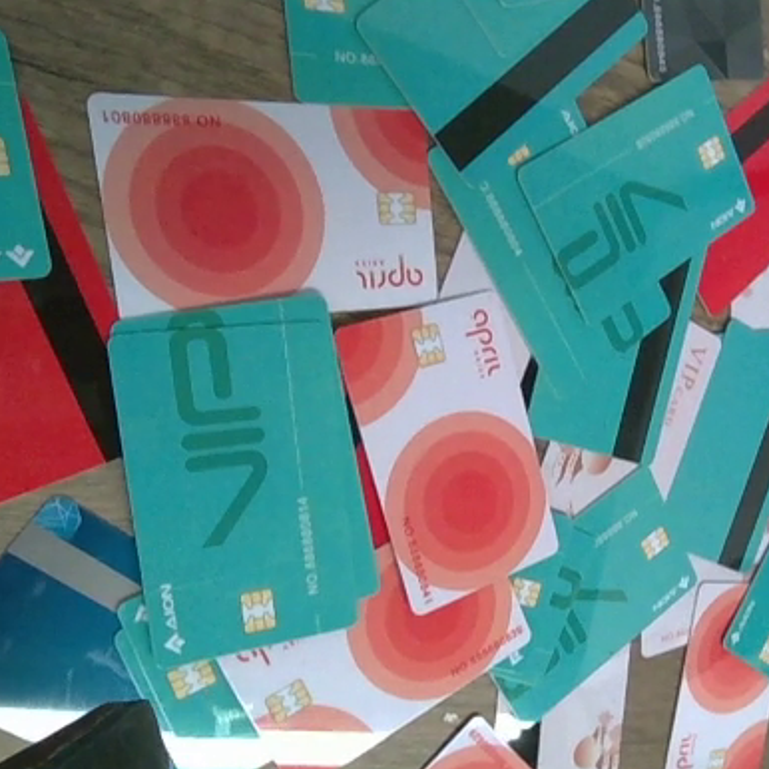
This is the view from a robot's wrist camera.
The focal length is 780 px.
If the dark grey VIP-printed card at (702,14) stays put and the white-and-red card at (433,377) is nudged sideways toward it, is the white-and-red card at (433,377) nudged right or left?
Right.
Measured horizontally, which is nearer the right border of the photo: the white-and-red card at (433,377) or the dark grey VIP-printed card at (702,14)?
The dark grey VIP-printed card.
